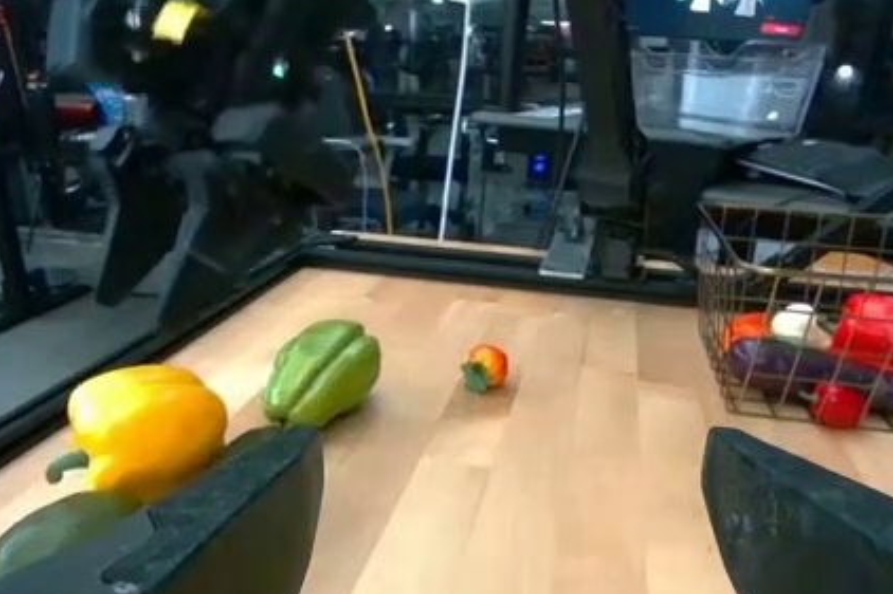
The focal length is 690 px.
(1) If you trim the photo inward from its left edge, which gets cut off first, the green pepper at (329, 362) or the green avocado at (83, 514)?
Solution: The green avocado
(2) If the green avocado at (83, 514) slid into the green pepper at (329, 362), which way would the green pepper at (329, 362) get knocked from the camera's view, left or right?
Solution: Right
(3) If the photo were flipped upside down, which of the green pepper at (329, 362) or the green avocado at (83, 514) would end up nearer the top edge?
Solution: The green avocado
